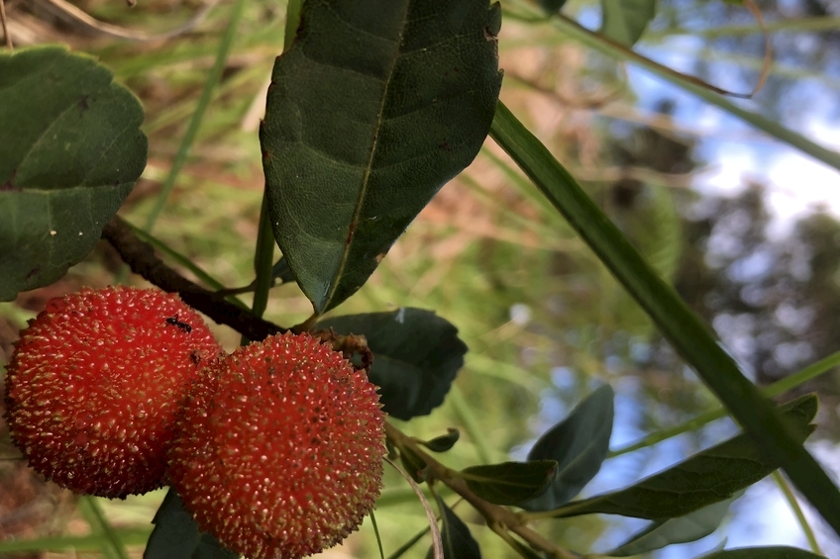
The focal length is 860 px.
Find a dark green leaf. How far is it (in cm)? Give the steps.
Position in the image: (698, 476)
Opposite edges: (558, 514), (811, 425)
Size in the image = √((811 − 558)² + (514 − 425)²) = 268 px
Physical size ≈ 2.2 cm
Distance = focal length × physical size / size in the image = 860 × 2.2 / 268 = 7.1 cm
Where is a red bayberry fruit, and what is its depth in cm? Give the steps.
Position in the image: (279, 449)
Opposite edges: (245, 556), (316, 339)
Size in the image = √((316 − 245)² + (556 − 339)²) = 228 px
Physical size ≈ 1.6 cm
Distance = focal length × physical size / size in the image = 860 × 1.6 / 228 = 6.0 cm
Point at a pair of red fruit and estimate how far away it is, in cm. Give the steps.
Position in the image: (197, 420)
Opposite edges: (14, 356), (379, 481)
Size in the image = √((379 − 14)² + (481 − 356)²) = 386 px
Physical size ≈ 2.8 cm
Distance = focal length × physical size / size in the image = 860 × 2.8 / 386 = 6.2 cm
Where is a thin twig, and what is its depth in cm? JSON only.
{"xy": [478, 504], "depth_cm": 7.9}
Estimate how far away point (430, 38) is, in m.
0.060
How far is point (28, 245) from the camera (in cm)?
5.9
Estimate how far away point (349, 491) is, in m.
0.061
